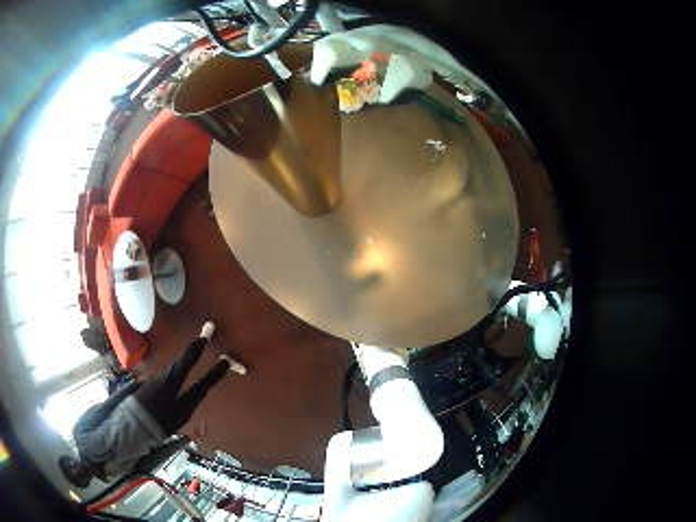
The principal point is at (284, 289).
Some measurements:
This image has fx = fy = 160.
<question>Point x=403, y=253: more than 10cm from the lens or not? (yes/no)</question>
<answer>yes</answer>
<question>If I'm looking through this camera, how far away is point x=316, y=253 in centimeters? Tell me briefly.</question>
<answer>Close to 31.5cm.</answer>
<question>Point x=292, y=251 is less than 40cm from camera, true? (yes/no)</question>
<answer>yes</answer>
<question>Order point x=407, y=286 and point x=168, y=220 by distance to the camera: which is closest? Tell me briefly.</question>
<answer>Point x=407, y=286, by the look of it.</answer>
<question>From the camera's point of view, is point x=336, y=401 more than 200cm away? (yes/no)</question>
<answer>no</answer>
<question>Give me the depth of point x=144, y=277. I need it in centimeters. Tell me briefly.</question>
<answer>About 102.2cm from the camera.</answer>
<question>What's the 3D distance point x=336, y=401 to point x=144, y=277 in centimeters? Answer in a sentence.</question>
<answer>It comes to 187.4cm.</answer>
